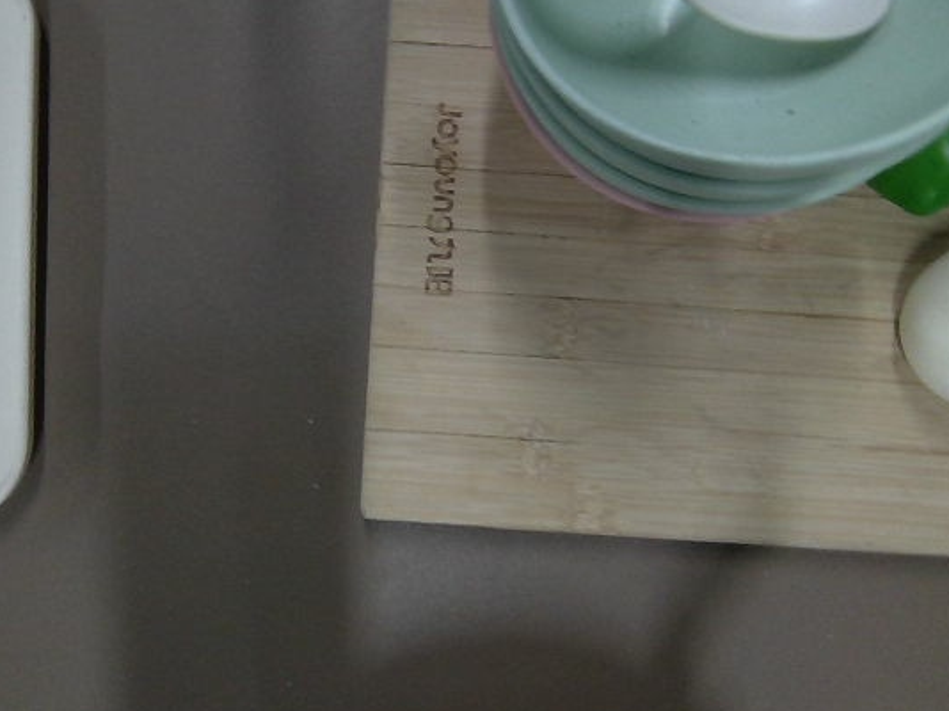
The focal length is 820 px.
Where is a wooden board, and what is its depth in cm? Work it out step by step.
Location: (628, 363)
Edges: (379, 224), (925, 259)
Size in pixels = √((925 - 379)² + (259 - 224)²) = 547 px
Physical size ≈ 19.7 cm
Depth = focal length · physical size / size in pixels = 820 · 19.7 / 547 = 29.5 cm
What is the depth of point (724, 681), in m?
0.31
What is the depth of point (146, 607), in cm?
30.8
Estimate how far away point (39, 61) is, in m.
0.30
